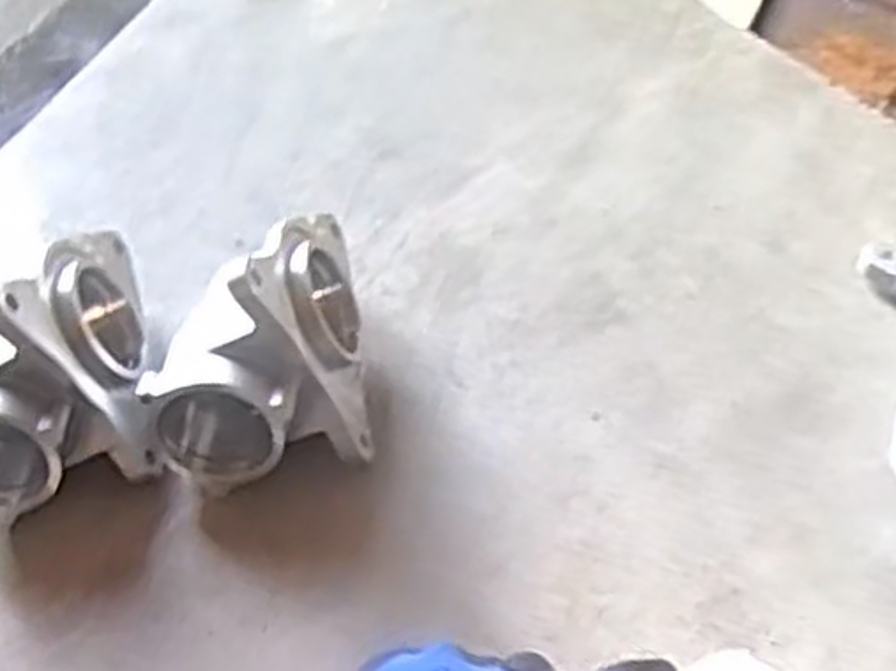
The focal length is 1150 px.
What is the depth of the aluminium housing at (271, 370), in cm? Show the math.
Endpoints: (304, 215), (353, 465)
Physical span: about 14.2 cm
Span in pixels = sqrt((353 - 304)^2 + (465 - 215)^2) = 255 px
Distance from the camera = focal length * physical span / span in pixels = 1150 * 14.2 / 255 = 64.0 cm
